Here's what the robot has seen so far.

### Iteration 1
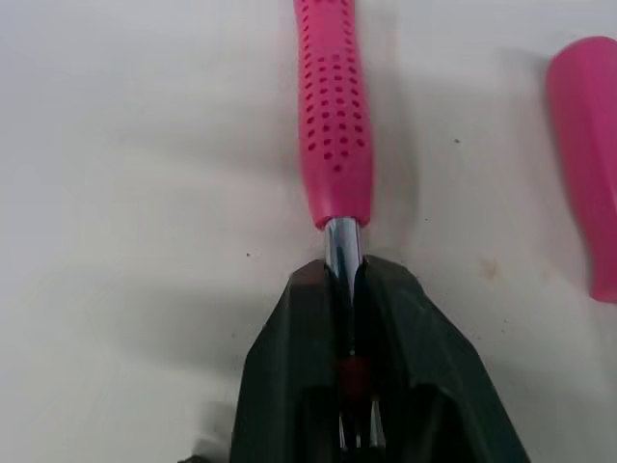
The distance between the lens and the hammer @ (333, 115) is 10 cm.

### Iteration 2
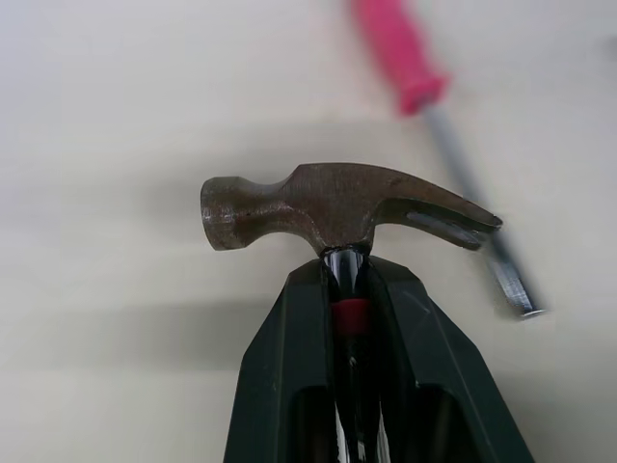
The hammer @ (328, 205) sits 9 cm from the camera.
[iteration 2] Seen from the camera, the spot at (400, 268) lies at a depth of 9 cm.
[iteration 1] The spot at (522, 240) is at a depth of 10 cm.
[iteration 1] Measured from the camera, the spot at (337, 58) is 11 cm away.
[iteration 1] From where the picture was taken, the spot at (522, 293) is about 10 cm away.
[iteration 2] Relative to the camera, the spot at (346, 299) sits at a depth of 9 cm.
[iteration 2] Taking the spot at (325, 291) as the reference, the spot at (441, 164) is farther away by 6 cm.
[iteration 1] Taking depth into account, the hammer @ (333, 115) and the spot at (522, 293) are 7 cm apart.
